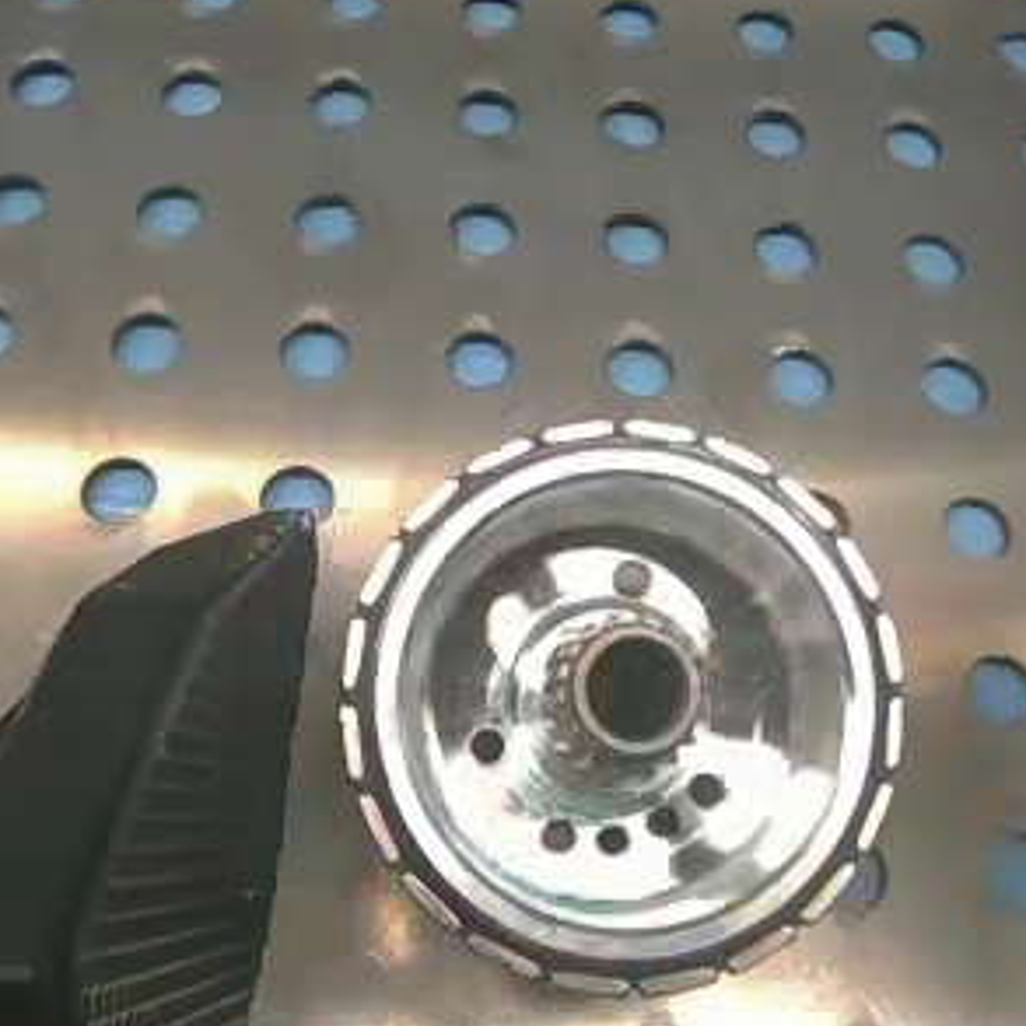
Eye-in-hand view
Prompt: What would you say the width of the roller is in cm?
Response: 4.3 cm.

